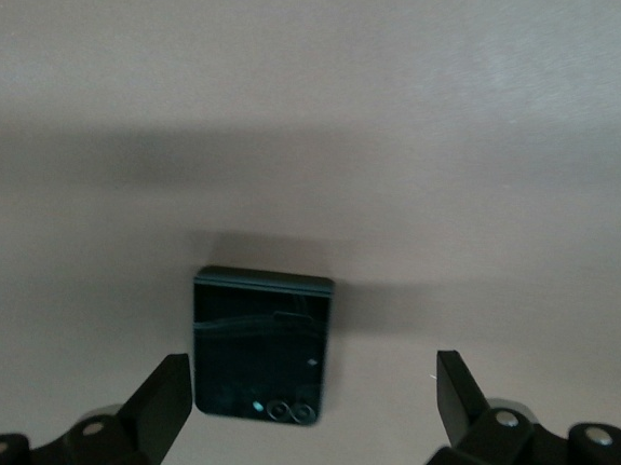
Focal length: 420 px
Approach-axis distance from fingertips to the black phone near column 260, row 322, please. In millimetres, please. 45 mm more.
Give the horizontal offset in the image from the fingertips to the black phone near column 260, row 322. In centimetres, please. About 2.9 cm left, I think.
